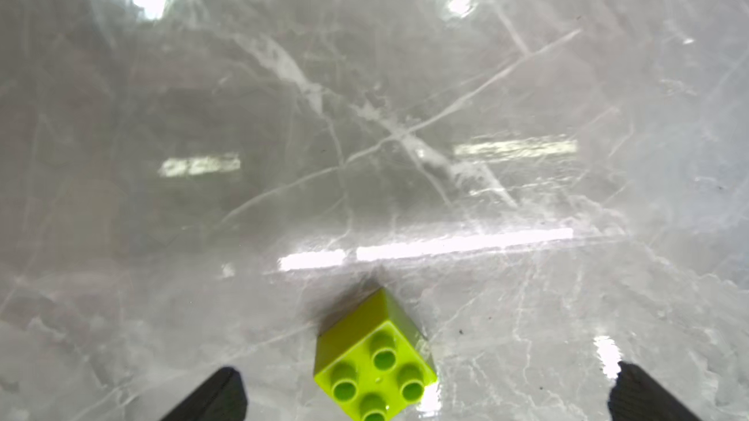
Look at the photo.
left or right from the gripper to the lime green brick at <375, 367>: left
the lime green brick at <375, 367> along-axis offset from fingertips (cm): 2
